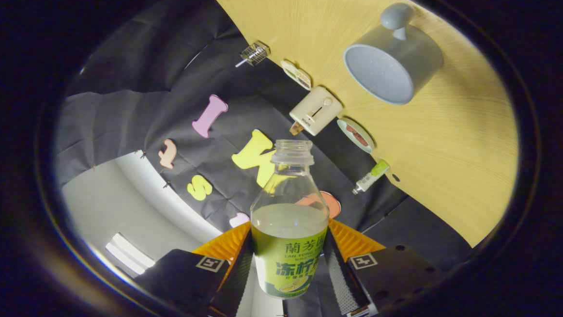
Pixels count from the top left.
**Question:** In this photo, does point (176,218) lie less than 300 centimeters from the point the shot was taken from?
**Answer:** Yes.

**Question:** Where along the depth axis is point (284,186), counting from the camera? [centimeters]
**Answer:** About 10.1 centimeters.

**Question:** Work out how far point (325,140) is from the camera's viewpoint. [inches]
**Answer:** About 31.6 inches.

